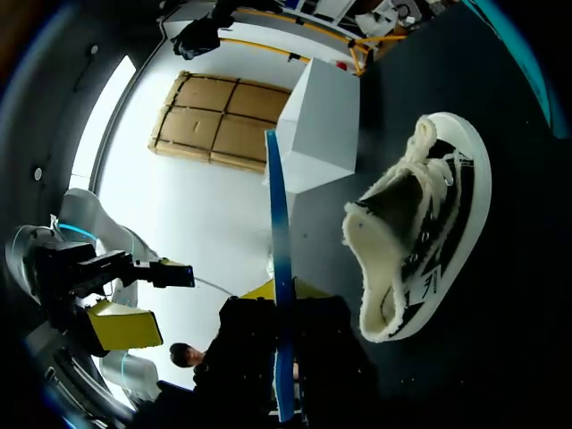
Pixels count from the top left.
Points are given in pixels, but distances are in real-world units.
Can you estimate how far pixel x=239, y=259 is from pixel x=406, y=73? Around 1.55 meters, point to point.
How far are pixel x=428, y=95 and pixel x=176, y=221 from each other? Approximately 1.64 meters.
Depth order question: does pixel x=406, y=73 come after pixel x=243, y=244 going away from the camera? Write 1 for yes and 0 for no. 0
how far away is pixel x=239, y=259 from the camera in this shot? Roughly 1.49 meters from the viewpoint.
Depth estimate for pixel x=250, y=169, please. It's about 1.42 meters away.
